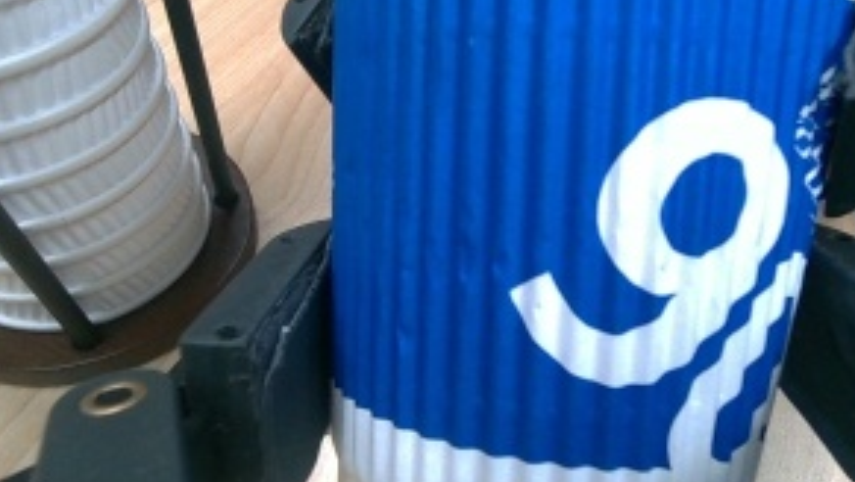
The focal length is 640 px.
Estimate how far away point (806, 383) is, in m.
0.084
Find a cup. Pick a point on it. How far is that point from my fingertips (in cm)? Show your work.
Where the fingertips would meet: at (546, 259), depth ≈ 11.2 cm
Cup: at (571, 236), depth ≈ 6.0 cm
Forward = object depth − fingertip depth = 6.0 − 11.2 = -5.2 cm
Right of the fingertips ≈ -0.3 cm
Down from the fingertips ≈ -0.5 cm
Distance = √(forward² + right² + down²) = √((-5.2)² + (-0.3)² + (-0.5)²) = 5.2 cm
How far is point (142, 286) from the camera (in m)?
0.192
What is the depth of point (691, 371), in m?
0.065
